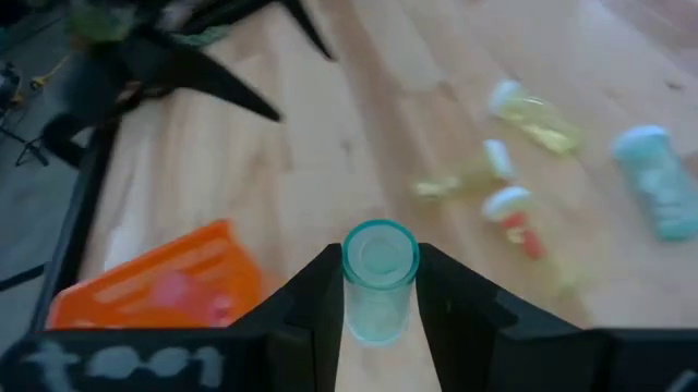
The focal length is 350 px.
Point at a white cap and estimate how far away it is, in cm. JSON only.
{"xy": [495, 148], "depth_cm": 22.6}
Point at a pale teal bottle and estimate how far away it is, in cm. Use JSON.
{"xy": [660, 180], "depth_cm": 19.2}
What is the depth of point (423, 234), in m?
0.24
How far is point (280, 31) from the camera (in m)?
0.45
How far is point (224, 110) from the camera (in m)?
0.41
